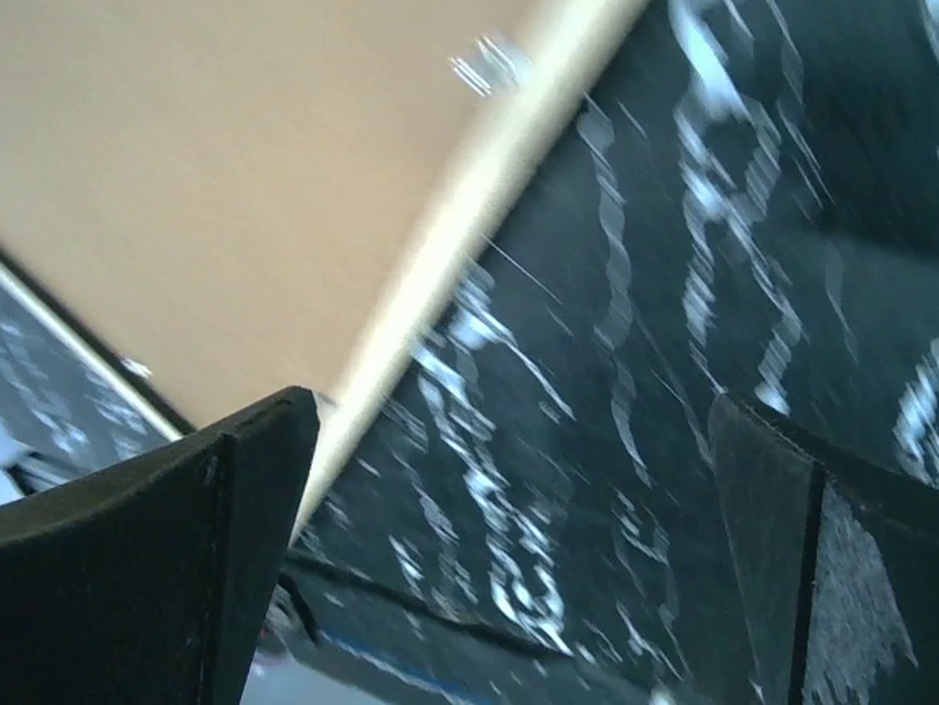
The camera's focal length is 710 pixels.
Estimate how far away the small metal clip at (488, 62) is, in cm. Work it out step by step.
Actual size ≈ 1.4 cm
Edge pixels: (476, 45), (506, 87)
Size in the image = √((506 − 476)² + (87 − 45)²) = 52 px
Distance from the camera = focal length × actual size / size in the image = 710 × 1.4 / 52 = 19.1 cm
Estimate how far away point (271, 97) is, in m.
0.247
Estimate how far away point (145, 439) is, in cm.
49.4
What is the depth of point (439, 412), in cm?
30.6
